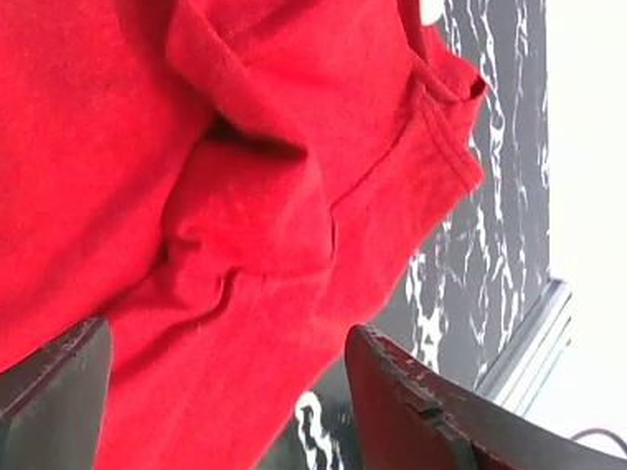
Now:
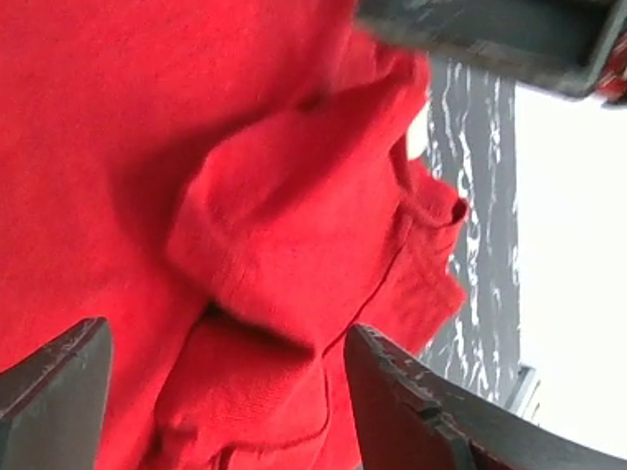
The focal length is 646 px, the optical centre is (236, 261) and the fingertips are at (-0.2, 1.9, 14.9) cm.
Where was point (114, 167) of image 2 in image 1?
out of view
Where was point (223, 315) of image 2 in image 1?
[228, 131]
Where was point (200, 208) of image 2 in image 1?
[199, 18]
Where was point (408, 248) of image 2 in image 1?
[421, 114]
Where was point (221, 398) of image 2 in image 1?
[225, 210]
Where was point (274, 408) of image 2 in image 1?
[277, 222]
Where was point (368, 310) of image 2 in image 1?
[380, 171]
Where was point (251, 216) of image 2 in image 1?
[252, 38]
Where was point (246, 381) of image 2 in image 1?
[249, 195]
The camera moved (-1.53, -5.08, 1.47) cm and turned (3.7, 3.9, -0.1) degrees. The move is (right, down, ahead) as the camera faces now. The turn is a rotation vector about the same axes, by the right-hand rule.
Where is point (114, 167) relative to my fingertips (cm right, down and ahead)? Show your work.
Same point in image 1: out of view, so can't triangulate
Depth ≈ 19.6 cm
Right of the camera = (x − centre x) × depth / focal length = (114 − 236) × 19.6 / 646 = -3.7 cm
Down from the camera = (y − centre y) × depth / focal length = (167 − 261) × 19.6 / 646 = -2.9 cm
From the fingertips = (right, down, depth) − fingertips = (-3.7, -2.9, 19.6) − (-0.2, 1.9, 14.9) = (-3.5, -4.8, 4.7) cm
Between the fingers? no
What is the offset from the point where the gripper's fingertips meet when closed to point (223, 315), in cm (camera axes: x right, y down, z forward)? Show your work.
Same point in image 1: (228, 131)
Lens distortion: small
With the camera's turn undone = (228, 131) rotated by (-3.7, -3.9, 0.1) degrees = (184, 174)
Shift in y = 174 − 315 = -141 px
Pixels from centre = 174 − 261 = -87 px
Depth = (focal length × move down − pixels from centre × move ahead) / shift = (646 × (-5.08) − (-87) × 1.47) / (-141) = (-3281.68 − (-127.89)) / (-141) = -3153.79 / (-141) = 22.4 cm
Right of the camera = (x − centre x) × depth / focal length = (223 − 236) × 22.4 / 646 = -0.5 cm
Down from the camera = (y − centre y) × depth / focal length = (315 − 261) × 22.4 / 646 = 1.9 cm
From the fingertips = (right, down, depth) − fingertips = (-0.5, 1.9, 22.4) − (-0.2, 1.9, 14.9) = (-0.3, 0.0, 7.5) cm
Between the fingers? no
